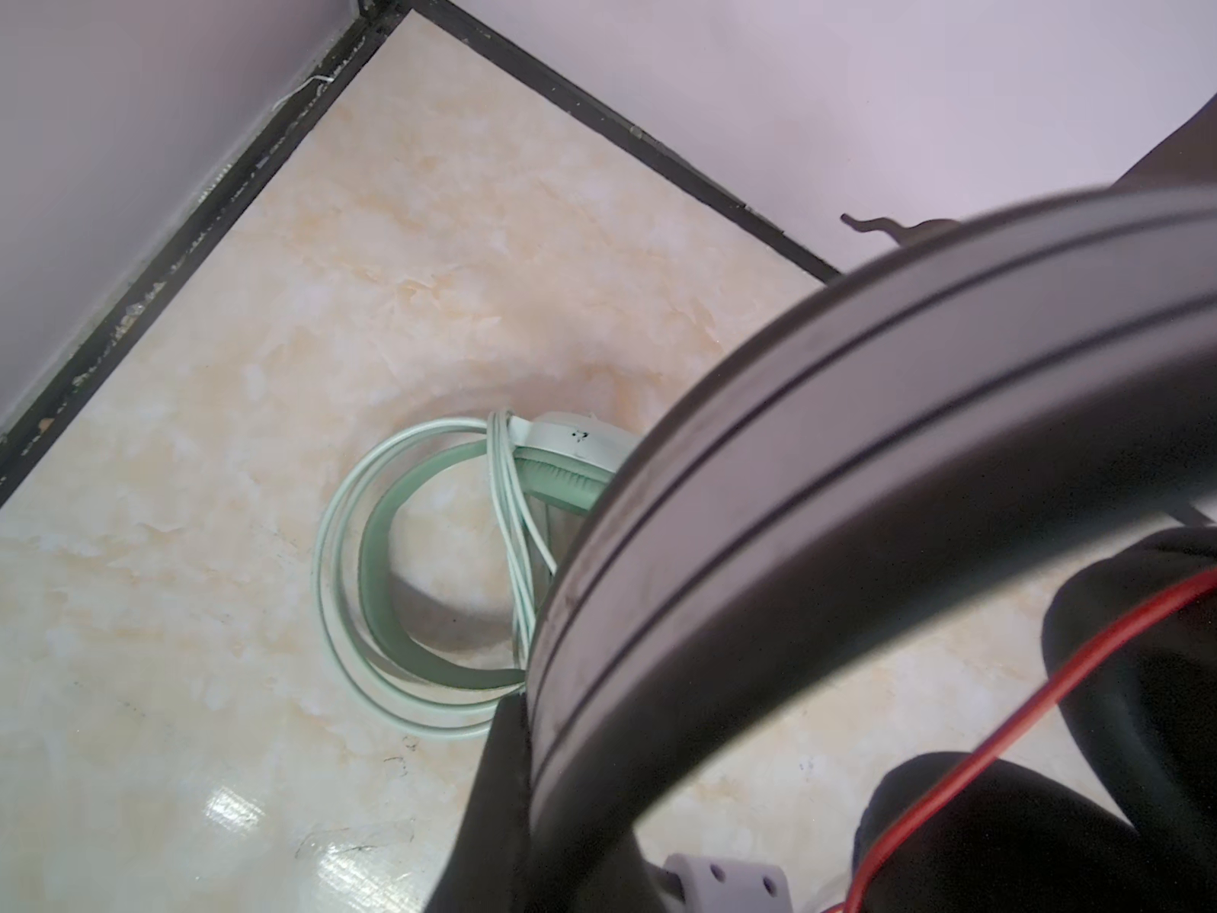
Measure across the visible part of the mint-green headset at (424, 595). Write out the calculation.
Physical span ~ 19.9 cm
Edges: (372, 709), (510, 412)
Span in the image = sqrt((510 - 372)**2 + (709 - 412)**2) = 327 px
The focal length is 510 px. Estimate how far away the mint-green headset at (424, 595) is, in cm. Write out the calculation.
Depth = focal length * physical span / span in the image = 510 * 19.9 / 327 = 31.0 cm
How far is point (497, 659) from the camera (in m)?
0.348
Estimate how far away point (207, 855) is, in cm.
29.9
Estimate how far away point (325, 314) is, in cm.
37.5
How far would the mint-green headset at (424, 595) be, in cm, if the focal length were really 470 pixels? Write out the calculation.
Depth = focal length * physical span / span in the image = 470 * 19.9 / 327 = 28.6 cm
